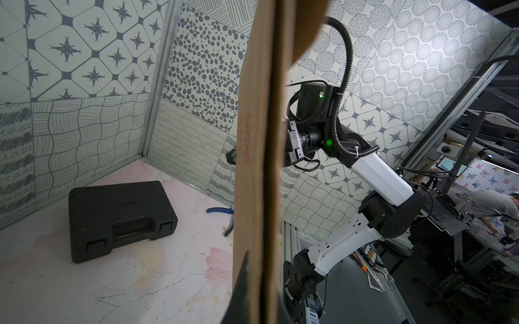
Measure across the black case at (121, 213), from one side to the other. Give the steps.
Physical span ≈ 18.0 cm
Opposite edges: (119, 184), (125, 245)
Apparent span = sqrt((125 - 119)^2 + (245 - 184)^2) = 61 px
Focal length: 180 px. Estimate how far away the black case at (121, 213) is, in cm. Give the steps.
Depth = focal length * physical span / apparent span = 180 * 18.0 / 61 = 53.1 cm
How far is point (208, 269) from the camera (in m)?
0.54
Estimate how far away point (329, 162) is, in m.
0.76
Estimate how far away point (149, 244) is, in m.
0.52
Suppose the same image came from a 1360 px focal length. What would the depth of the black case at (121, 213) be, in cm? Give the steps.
Depth = focal length * physical span / apparent span = 1360 * 18.0 / 61 = 401.3 cm
